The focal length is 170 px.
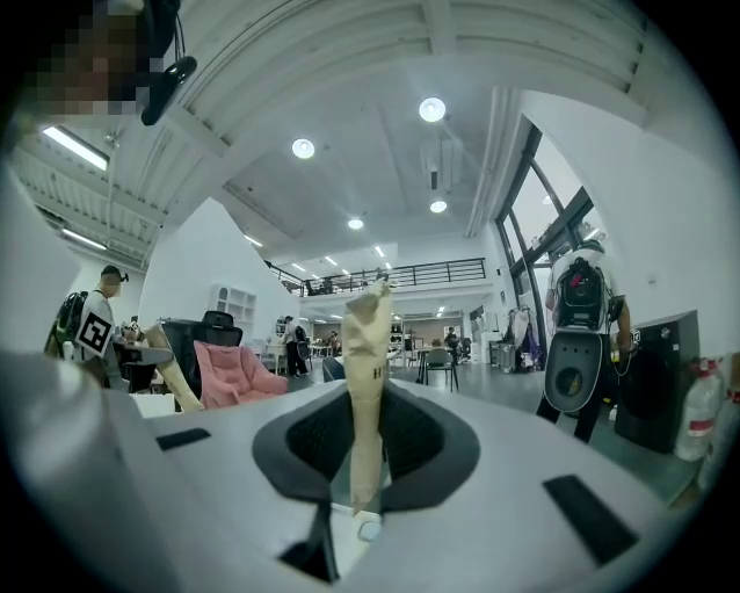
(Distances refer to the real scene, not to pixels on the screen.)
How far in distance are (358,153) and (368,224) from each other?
300.9 centimetres

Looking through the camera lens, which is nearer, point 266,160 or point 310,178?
point 266,160

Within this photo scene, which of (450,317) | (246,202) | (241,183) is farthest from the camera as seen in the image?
(450,317)

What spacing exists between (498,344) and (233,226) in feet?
23.127

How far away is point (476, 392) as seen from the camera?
2.382m

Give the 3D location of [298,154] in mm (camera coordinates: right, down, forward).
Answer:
(-1612, -3191, 3134)

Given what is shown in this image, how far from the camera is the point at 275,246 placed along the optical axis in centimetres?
820.2

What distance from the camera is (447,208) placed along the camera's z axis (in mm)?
5402

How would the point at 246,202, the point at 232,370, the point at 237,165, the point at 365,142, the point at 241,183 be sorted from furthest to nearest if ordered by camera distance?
the point at 246,202, the point at 241,183, the point at 365,142, the point at 232,370, the point at 237,165

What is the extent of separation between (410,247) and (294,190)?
4.765m

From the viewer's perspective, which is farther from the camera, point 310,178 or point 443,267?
point 443,267

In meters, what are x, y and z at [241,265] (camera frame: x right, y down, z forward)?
(-2.820, -0.682, 3.318)

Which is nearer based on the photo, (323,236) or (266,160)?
(266,160)

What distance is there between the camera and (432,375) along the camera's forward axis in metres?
4.048

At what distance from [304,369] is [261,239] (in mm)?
6882

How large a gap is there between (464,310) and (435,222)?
3811 mm

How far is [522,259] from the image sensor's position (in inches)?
138.07

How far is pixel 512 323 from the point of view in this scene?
146.81 inches

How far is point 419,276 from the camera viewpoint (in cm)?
627.3

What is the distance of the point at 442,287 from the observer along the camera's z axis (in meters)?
5.686

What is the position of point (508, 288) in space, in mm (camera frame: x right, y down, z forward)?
(3871, -215, 4144)

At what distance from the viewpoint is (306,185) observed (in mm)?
4952

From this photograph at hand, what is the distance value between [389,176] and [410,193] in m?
1.002
